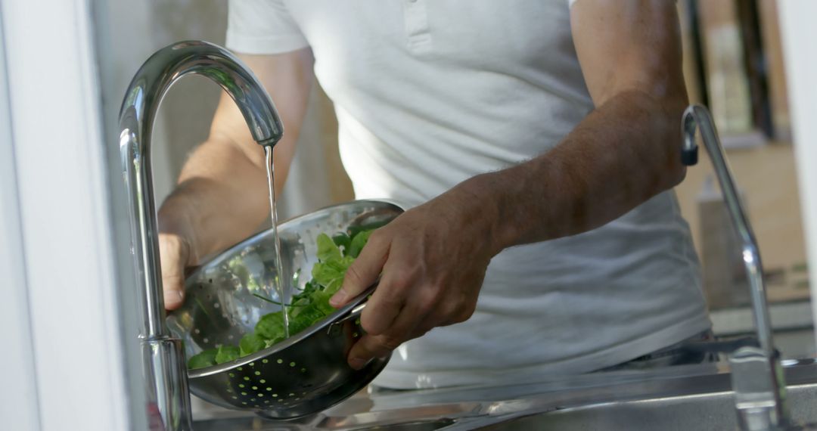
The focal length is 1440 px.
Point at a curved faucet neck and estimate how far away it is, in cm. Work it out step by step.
Pixel: (139, 146)
Opposite edges: (141, 335), (207, 43)
Apparent span = √((207 − 141)² + (335 − 43)²) = 299 px
Real span ≈ 23.3 cm
Distance from the camera = focal length × real span / apparent span = 1440 × 23.3 / 299 = 112.2 cm
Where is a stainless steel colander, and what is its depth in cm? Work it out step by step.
Pixel: (239, 310)
Opposite edges: (231, 408), (334, 206)
Apparent span = √((334 − 231)² + (408 − 206)²) = 227 px
Real span ≈ 20.6 cm
Distance from the camera = focal length × real span / apparent span = 1440 × 20.6 / 227 = 130.7 cm
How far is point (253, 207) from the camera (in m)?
1.414
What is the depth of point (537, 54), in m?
1.287
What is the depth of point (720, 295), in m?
1.225
